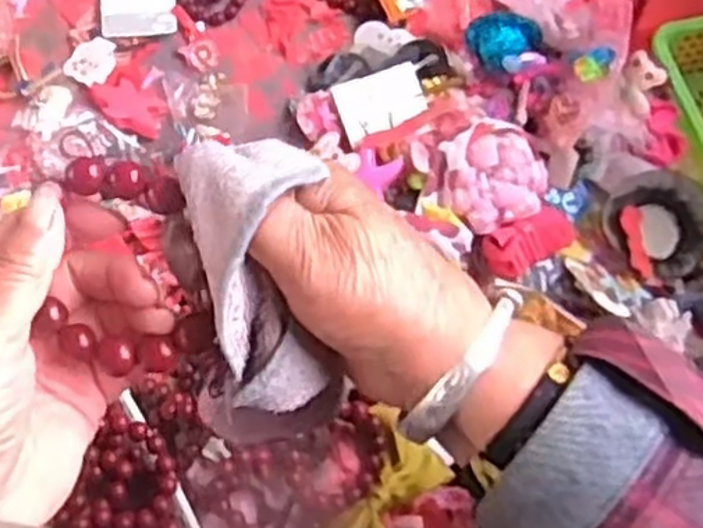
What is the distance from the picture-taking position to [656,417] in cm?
31.5

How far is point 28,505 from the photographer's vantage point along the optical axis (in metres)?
0.304

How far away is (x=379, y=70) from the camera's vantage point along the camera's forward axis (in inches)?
35.36

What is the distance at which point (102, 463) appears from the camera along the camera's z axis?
2.195 ft

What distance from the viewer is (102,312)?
1.113ft

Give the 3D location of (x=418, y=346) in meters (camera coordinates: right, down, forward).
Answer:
(0.020, 0.026, 0.316)

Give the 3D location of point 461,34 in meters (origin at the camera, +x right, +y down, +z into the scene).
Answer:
(0.104, -0.224, 0.899)

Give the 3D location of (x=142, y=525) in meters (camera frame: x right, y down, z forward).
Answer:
(-0.146, 0.180, 0.644)

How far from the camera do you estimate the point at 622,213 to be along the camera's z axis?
87.4 centimetres

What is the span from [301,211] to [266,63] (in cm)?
65.8

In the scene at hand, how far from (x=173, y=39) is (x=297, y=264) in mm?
677

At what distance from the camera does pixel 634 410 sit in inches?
12.38

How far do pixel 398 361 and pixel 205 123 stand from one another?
609 mm

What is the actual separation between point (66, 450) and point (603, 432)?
0.580 ft

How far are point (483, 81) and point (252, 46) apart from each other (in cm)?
23.6

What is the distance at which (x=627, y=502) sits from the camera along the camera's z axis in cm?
30.8

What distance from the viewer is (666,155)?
88.3cm
